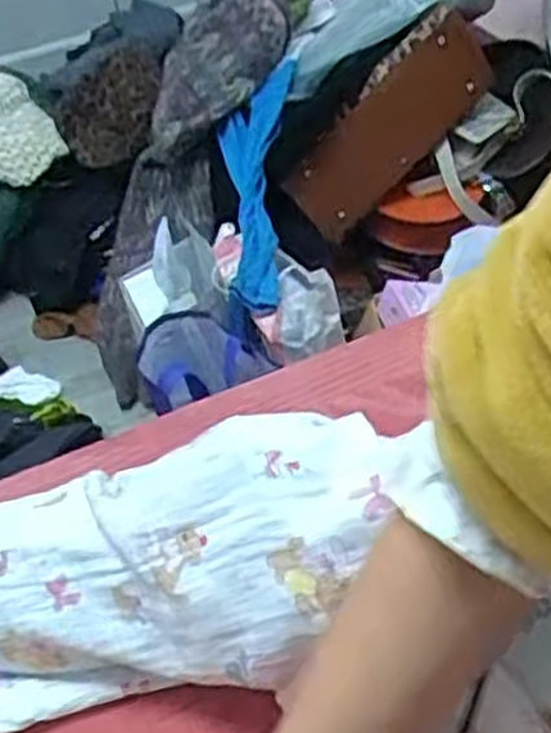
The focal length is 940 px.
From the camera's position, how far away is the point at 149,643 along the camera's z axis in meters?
0.526

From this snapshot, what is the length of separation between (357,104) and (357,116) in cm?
2.9

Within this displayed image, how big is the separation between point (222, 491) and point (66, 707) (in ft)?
0.597

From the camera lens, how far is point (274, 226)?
1258 millimetres

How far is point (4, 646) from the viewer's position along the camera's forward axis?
560mm

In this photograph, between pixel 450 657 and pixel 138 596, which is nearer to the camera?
pixel 450 657

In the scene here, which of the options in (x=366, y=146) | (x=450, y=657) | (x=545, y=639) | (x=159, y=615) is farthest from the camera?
(x=366, y=146)

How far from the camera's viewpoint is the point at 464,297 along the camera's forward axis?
34.3 centimetres

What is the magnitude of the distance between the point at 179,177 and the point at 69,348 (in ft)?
1.129

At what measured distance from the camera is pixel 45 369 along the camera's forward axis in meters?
1.497

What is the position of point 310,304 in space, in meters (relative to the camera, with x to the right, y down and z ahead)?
(0.043, -0.074, 1.161)

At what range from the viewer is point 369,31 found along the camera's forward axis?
1383 mm

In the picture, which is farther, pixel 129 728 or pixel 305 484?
pixel 129 728

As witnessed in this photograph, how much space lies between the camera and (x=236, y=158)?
4.436ft

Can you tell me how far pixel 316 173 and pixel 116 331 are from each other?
0.370 metres

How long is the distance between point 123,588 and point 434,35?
109.2 cm

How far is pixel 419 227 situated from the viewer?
143.7cm

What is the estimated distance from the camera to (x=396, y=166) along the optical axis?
4.732 feet

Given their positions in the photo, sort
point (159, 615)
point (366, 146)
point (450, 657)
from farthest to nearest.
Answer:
point (366, 146) > point (159, 615) > point (450, 657)

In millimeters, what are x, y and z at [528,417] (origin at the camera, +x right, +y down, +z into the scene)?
(82, 17, 300)

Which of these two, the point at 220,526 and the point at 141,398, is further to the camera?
the point at 141,398

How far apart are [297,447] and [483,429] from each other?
0.651 ft

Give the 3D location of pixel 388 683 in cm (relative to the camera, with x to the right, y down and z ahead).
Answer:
(4.7, 13.3, 38.0)
